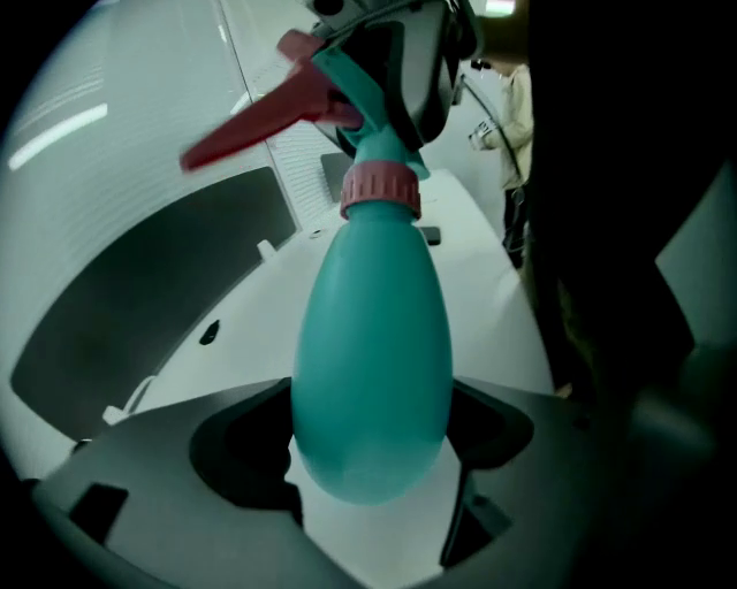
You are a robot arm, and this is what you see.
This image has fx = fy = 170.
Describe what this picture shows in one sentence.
A gripper's jaws are around a teal spray bottle with a reddish-pink trigger and collar, above a white surface in a bright room with a person in the background.
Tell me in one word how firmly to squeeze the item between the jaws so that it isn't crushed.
Gently
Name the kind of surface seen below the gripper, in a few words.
A smooth white tabletop
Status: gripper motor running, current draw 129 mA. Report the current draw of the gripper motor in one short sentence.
The gripper motor is drawing 129 mA.
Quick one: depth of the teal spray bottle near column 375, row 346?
Roughly 0.060 m.
